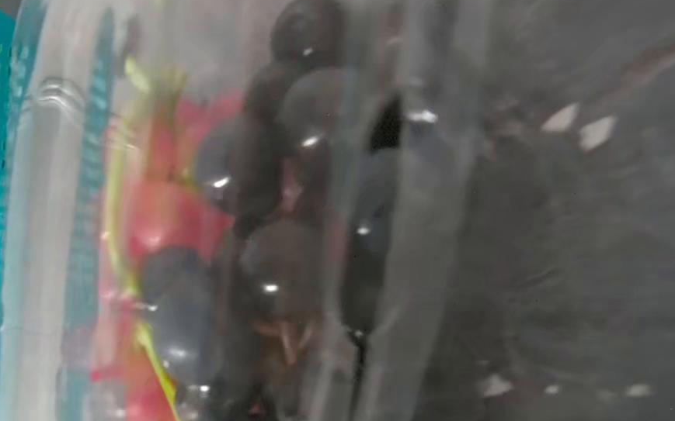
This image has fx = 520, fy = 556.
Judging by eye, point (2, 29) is 305 mm from the camera.
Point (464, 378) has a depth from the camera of 124 mm.
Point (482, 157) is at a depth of 131 mm.
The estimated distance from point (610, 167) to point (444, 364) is 50 mm.
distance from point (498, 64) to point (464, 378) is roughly 66 mm
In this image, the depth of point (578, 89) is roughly 121 mm.
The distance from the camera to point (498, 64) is 133 mm.
